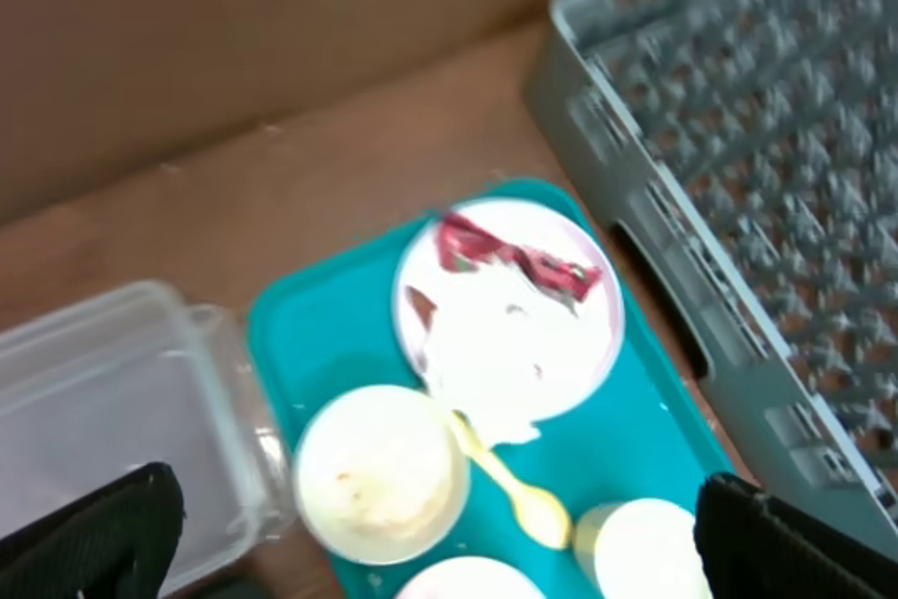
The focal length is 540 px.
Should the gripper move right or left so that it ends up farther from the white plate located at 614,308?

Left

State which way the teal tray located at 281,335 must move sideways for it to be horizontally centred in the photo.

Right

What's the sideways direction that gets the gripper clear of the crumpled napkin located at 498,351?

Left

Suppose the gripper extends 60 cm forward. Do the fingertips end up short of the point level with the white plate located at 614,308? Write 1 for yes and 0 for no.

0

Will moving the gripper forward by 55 cm overshoot the teal tray located at 281,335 at the fingertips? Write 1 for yes and 0 for no.

1

